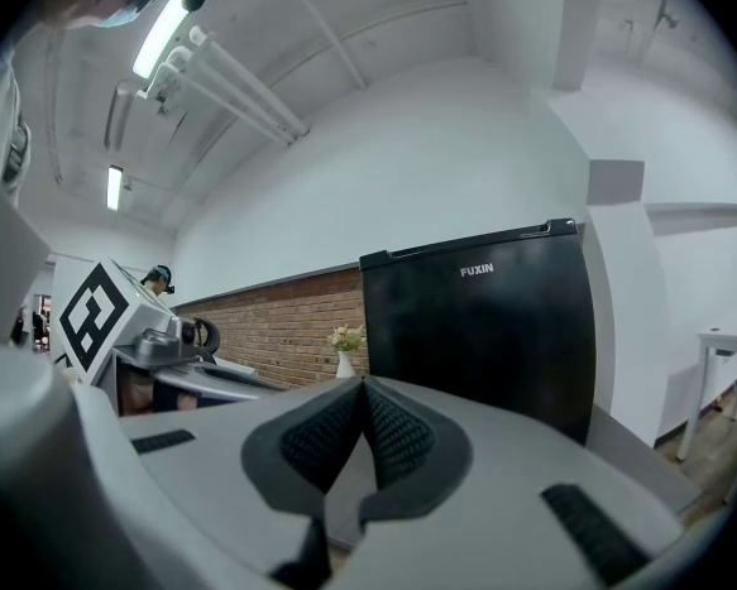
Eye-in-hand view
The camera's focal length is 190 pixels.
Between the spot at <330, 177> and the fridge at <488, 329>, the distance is 1.398m.
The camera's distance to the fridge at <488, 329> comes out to 0.274m.
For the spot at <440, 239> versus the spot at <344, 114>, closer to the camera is the spot at <440, 239>.
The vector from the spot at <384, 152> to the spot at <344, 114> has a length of 0.725m.
